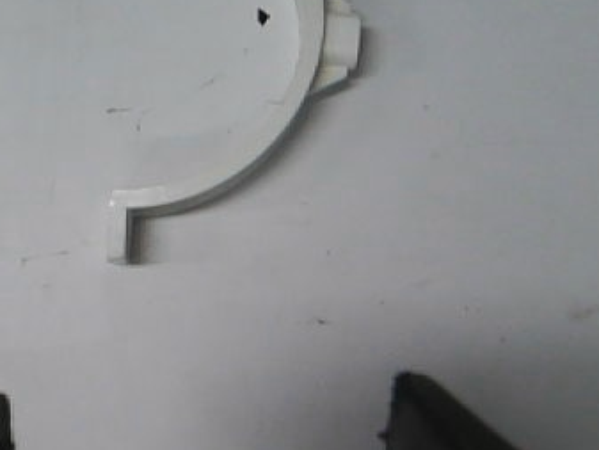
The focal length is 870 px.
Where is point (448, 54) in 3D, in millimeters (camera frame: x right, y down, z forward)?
(49, -57, 298)

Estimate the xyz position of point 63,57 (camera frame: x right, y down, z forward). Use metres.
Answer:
(-0.079, -0.056, 0.285)

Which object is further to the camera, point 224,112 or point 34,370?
point 224,112

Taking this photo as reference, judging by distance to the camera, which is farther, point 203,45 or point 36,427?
point 203,45

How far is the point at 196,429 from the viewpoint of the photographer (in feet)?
0.887

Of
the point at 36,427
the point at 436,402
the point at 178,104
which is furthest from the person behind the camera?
the point at 178,104

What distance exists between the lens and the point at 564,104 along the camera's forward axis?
299 millimetres

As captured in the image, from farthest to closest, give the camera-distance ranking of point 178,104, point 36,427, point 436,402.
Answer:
point 178,104
point 36,427
point 436,402

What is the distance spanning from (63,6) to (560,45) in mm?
166

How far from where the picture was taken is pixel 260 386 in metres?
0.275

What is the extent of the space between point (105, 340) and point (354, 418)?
0.081m

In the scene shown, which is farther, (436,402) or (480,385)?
(480,385)

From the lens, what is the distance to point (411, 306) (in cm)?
28.4

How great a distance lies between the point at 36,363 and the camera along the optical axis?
0.881ft

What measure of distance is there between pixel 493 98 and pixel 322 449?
12.6 cm

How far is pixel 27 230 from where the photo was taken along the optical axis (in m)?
0.275

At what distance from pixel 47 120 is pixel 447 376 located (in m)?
0.152

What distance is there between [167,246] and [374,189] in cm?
6.9

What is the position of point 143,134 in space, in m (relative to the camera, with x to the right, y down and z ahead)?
(-0.051, -0.030, 0.284)

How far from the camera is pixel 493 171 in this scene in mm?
293

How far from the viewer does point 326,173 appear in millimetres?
288

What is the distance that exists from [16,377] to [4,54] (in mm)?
107

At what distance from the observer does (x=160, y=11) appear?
0.956ft
